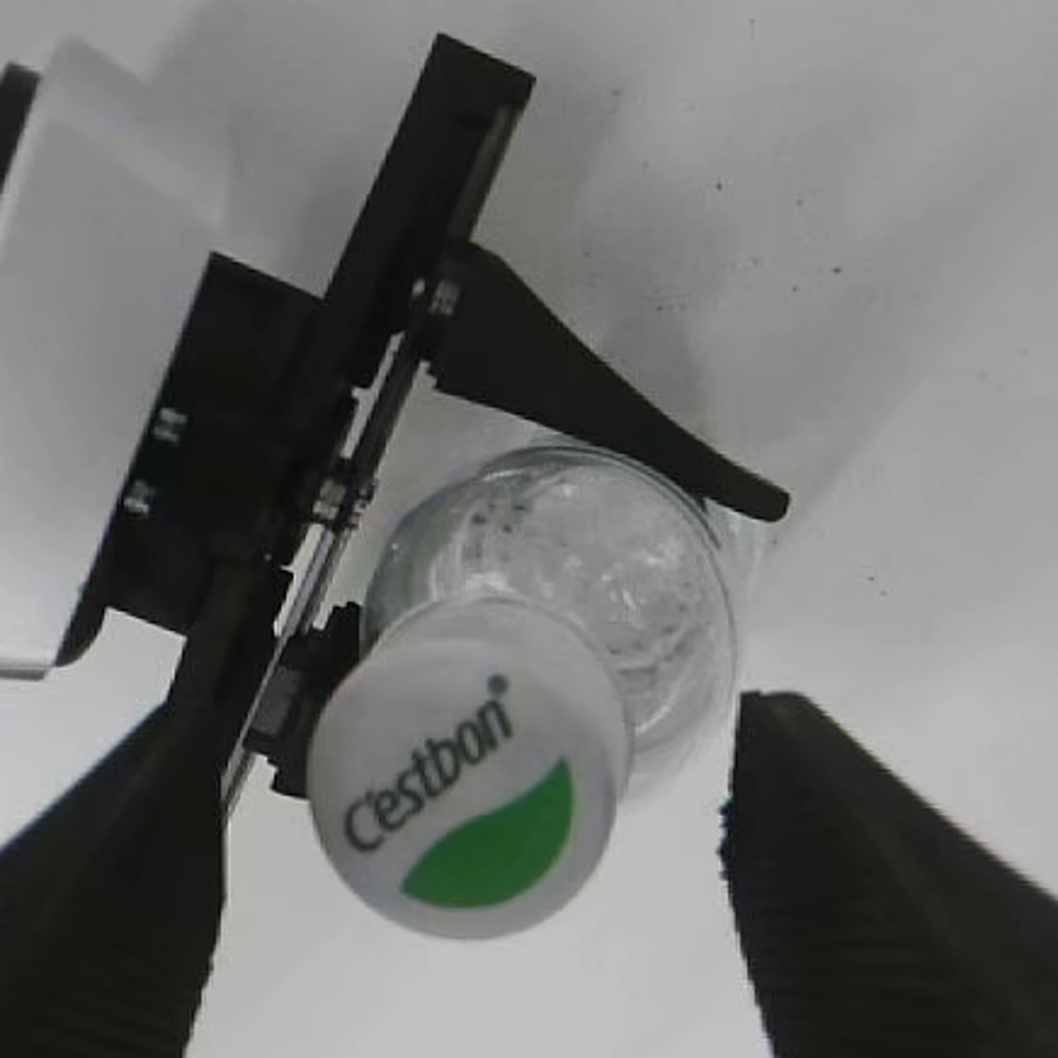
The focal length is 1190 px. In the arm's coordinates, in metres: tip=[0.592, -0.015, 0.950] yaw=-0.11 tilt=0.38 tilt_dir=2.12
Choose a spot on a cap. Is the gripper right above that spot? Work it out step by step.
Cap: pixel (469, 792)
Going straight down, the gripper lands at: (479, 787)
Error right in the picture ≈ 0.002 m
Error up in the picture ≈ 0.005 m
Picture right, in the arm's axes = (cos(yaw), sin(yaw)) = (cos(-0.11), sin(-0.11)) = (0.994, -0.110)
Picture up, in the arm's axes = (-sin(yaw), cos(yaw)) = (0.110, 0.994)
Move = error right × picture right + error up × picture up = 0.002 × (0.994, -0.110) + 0.005 × (0.110, 0.994) = (0.003, 0.005) m
Goal = tip + move = (0.592, -0.015) + (0.003, 0.005) = (0.595, -0.010) m
Length of the move = √(0.003² + 0.005²) = 0.006 m
Lined up (within 0.02 m)? 0.006 < 0.02, so yes
